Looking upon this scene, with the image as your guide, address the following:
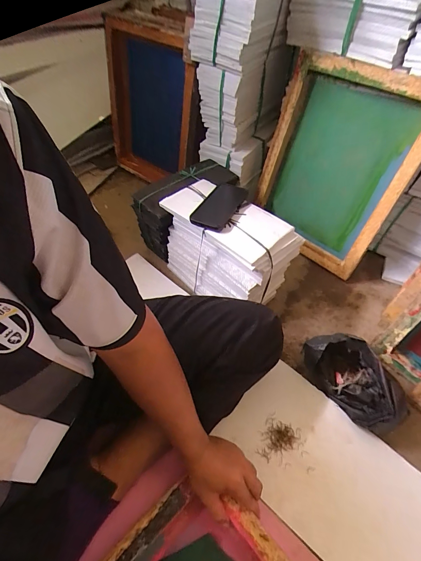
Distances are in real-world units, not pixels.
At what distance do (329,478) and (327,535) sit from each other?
3.28 inches

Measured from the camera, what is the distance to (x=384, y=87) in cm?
61.8

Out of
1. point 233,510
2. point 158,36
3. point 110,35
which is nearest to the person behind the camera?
point 233,510

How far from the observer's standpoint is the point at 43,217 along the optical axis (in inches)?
8.91

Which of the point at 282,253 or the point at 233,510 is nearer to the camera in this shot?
the point at 233,510

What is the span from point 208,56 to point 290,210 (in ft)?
1.51

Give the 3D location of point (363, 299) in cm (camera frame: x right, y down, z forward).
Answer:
(42.0, 5.2, 81.4)

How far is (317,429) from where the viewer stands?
59.3 cm

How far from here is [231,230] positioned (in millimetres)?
637

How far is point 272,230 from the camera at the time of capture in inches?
25.09

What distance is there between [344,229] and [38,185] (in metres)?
0.79

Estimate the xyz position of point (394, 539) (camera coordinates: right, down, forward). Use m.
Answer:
(0.304, 0.427, 0.490)

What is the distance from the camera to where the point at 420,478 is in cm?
53.9

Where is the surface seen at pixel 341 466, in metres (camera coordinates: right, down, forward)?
(0.243, 0.345, 0.550)

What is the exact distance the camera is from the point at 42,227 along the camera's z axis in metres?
0.23

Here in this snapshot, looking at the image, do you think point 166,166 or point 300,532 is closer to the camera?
point 300,532

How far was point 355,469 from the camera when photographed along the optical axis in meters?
0.54

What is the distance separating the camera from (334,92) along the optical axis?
2.229 ft

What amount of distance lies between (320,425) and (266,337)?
0.23 metres

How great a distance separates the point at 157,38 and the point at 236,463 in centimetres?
101.2

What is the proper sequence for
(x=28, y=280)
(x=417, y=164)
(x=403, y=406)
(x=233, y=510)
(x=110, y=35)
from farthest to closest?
(x=110, y=35) > (x=417, y=164) > (x=403, y=406) > (x=233, y=510) > (x=28, y=280)

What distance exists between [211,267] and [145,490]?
464 millimetres

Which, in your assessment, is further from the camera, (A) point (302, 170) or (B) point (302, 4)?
(A) point (302, 170)
